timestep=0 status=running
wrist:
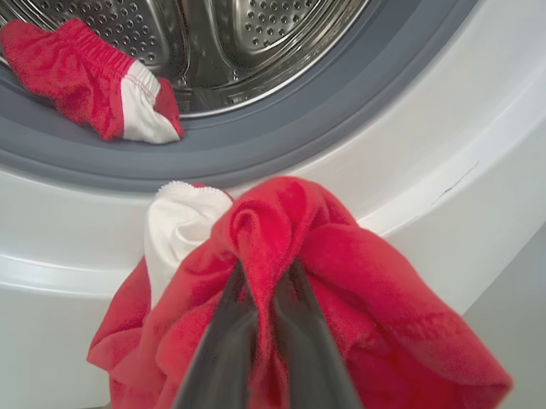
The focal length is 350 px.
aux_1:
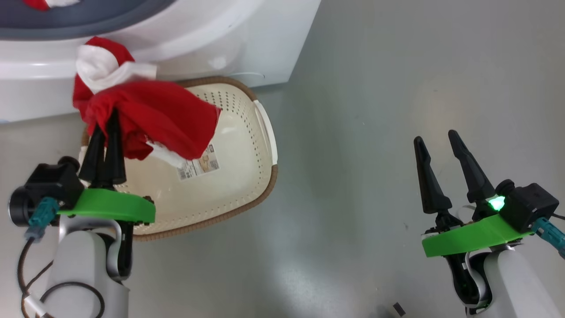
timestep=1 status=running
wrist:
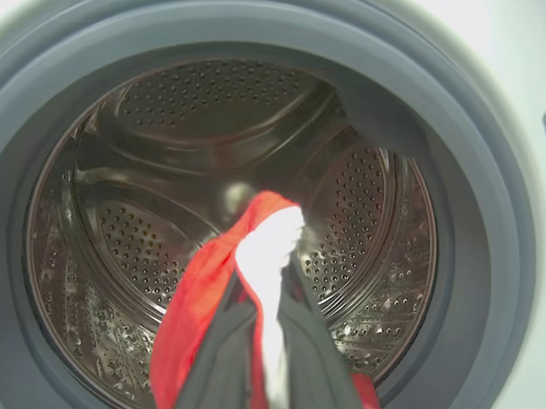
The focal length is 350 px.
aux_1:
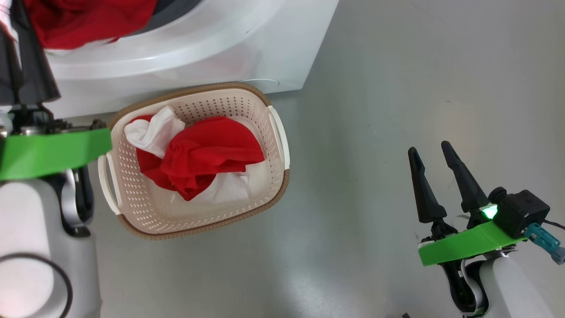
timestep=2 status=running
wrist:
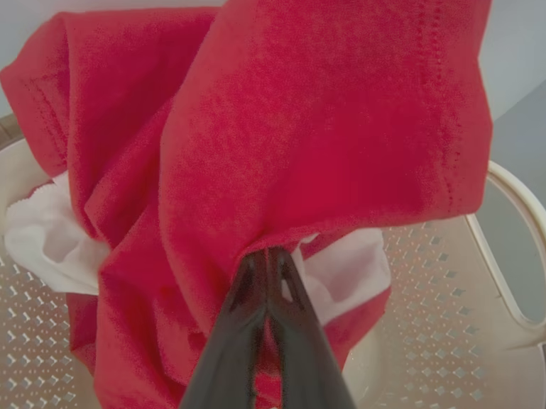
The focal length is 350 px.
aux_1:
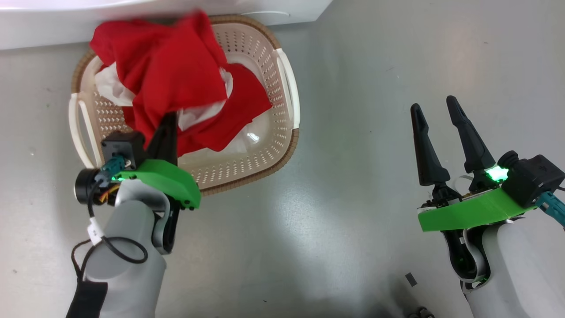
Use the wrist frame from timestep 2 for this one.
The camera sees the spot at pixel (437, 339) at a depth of 9.1 in.
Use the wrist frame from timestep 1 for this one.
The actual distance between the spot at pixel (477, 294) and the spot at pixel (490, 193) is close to 2.5 in.
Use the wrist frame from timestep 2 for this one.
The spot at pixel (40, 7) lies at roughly 5.2 in from the camera.
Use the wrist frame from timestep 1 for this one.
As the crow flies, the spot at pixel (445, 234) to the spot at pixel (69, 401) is 10.9 in.
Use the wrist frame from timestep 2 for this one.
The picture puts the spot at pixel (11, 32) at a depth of 5.5 in.
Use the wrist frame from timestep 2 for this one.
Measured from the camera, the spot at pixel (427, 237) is 9.1 in away.
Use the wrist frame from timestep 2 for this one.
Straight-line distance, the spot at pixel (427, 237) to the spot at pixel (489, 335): 2.6 in.
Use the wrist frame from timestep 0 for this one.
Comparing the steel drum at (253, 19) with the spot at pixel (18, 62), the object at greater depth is the steel drum at (253, 19).
